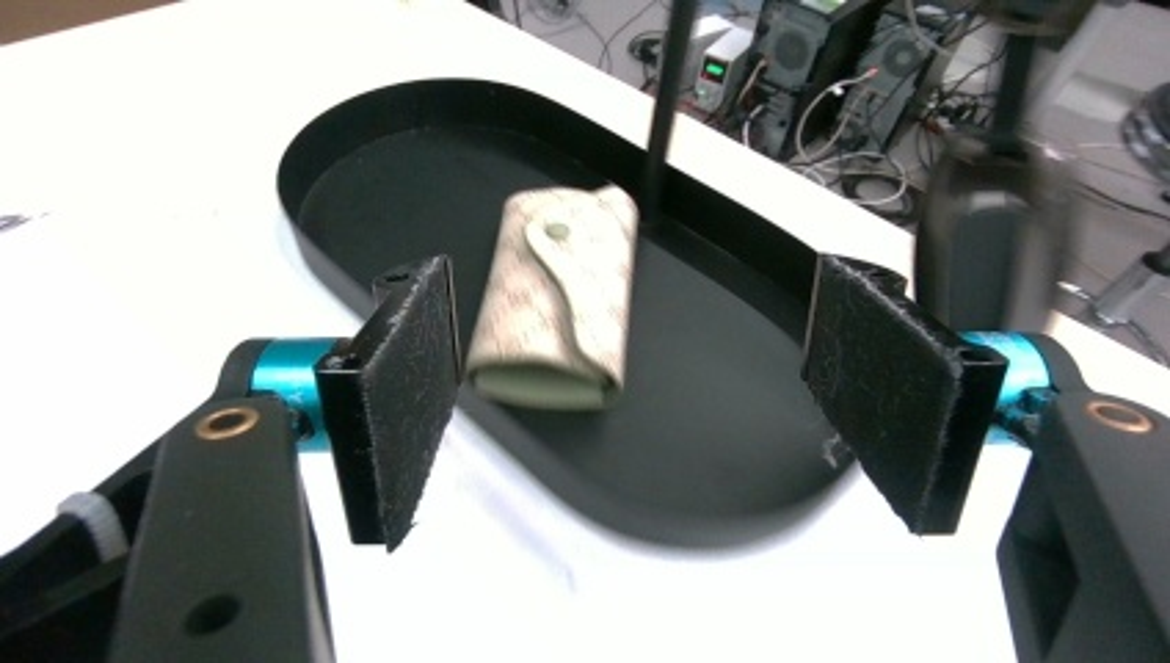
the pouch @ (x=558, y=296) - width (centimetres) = 5.7
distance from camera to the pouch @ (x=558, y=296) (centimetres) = 23.0
